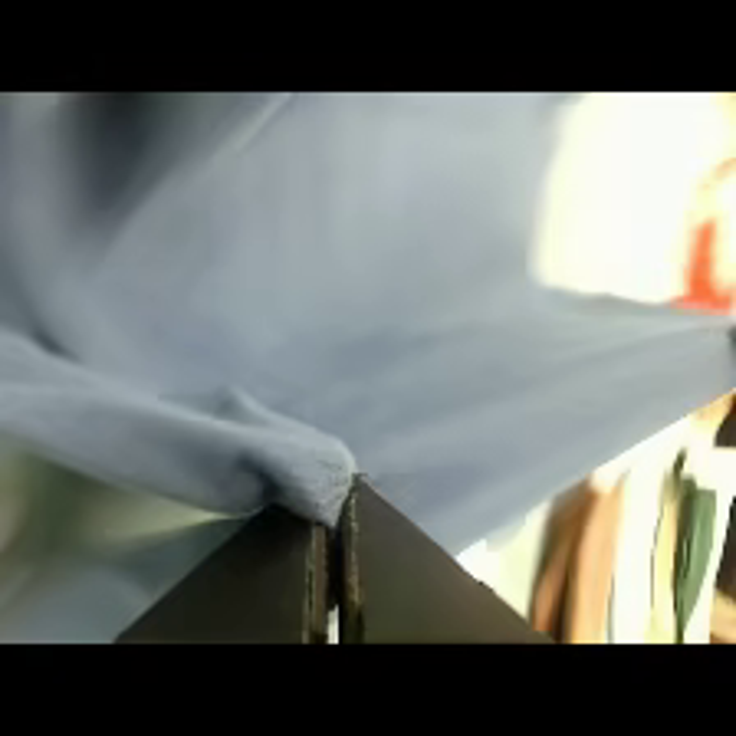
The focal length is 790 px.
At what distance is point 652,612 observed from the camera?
1234mm

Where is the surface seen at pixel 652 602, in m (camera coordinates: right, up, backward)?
(0.482, -0.347, -1.230)

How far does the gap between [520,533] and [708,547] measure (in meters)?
0.763

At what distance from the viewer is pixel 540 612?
800 mm

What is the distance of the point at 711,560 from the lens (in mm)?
1354

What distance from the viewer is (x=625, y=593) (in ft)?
3.560

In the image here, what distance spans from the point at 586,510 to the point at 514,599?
131 millimetres

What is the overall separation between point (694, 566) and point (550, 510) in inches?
26.25

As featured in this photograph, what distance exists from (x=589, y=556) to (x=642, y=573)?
41.0 cm

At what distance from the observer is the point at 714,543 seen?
4.480 ft

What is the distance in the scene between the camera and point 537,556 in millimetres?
799

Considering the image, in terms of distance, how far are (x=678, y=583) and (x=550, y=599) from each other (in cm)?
64.9

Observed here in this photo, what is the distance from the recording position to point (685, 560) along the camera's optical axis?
1341 mm

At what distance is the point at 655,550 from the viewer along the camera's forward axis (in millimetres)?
1212

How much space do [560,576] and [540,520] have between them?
0.067m

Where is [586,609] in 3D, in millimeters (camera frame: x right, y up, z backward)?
(251, -236, -814)

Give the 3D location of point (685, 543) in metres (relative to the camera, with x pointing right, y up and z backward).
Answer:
(0.585, -0.279, -1.350)

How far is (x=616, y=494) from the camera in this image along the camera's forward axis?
0.861 metres
